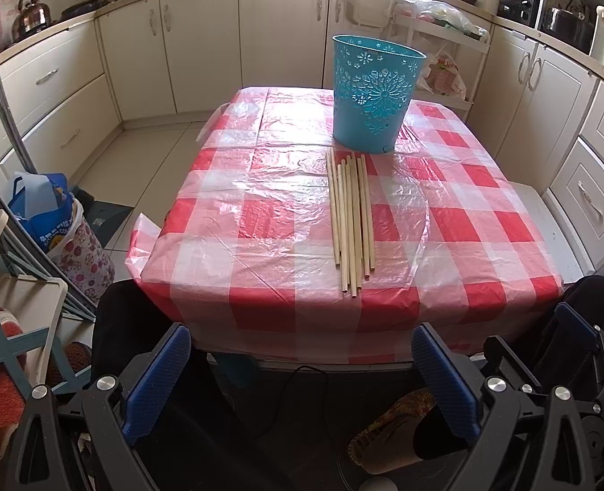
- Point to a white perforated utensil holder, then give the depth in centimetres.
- I can't find the white perforated utensil holder in this picture.
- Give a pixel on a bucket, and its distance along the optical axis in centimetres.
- <372, 94>, 31 centimetres
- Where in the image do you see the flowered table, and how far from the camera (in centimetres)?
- I can't see the flowered table here.
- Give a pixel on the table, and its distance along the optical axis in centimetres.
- <457, 243>, 28 centimetres
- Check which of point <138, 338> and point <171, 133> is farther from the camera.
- That's point <171, 133>.
